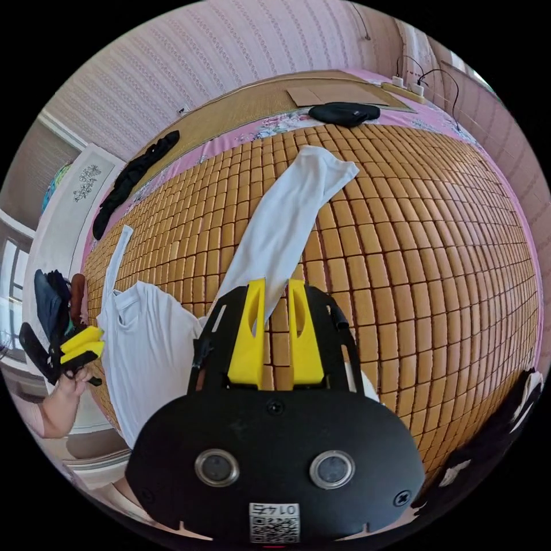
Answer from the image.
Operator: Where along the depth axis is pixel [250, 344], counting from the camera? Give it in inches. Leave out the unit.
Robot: 2.8
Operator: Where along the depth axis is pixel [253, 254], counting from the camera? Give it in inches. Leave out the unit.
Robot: 7.8
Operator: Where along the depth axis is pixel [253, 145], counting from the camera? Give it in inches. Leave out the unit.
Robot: 10.9
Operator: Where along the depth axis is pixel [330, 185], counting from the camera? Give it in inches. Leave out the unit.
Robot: 7.7
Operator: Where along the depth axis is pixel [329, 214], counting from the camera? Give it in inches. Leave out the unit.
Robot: 7.6
